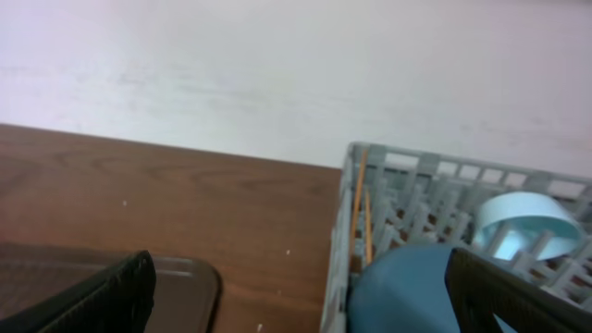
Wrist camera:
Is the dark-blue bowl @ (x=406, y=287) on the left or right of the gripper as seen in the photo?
right
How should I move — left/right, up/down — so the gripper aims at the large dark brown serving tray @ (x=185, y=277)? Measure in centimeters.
14.2 centimeters left / 22.3 centimeters down
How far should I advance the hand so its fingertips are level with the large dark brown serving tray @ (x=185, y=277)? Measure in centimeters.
22.1 centimeters
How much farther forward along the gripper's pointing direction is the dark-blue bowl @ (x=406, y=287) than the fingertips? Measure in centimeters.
14.1 centimeters
